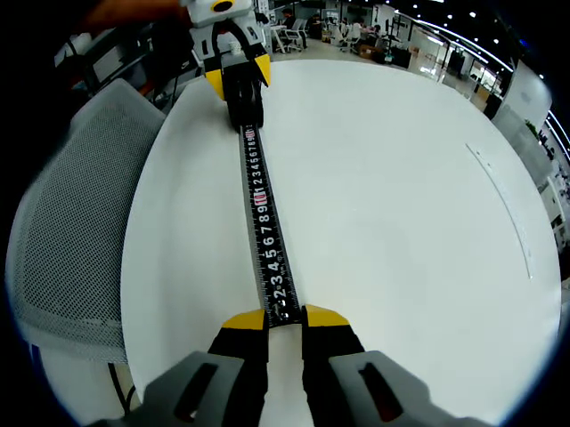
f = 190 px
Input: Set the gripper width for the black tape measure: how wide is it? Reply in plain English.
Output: 24 mm, roughly.
